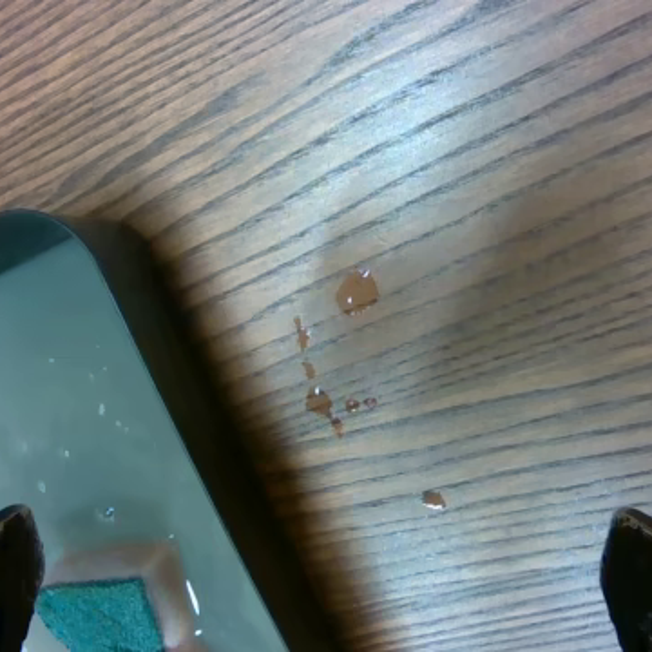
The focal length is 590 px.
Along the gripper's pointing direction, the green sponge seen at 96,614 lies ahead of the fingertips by 8 centimeters.
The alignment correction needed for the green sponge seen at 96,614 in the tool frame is 8 centimeters left and 12 centimeters down.
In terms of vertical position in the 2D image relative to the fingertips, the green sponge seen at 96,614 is further down.
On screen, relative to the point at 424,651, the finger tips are higher.
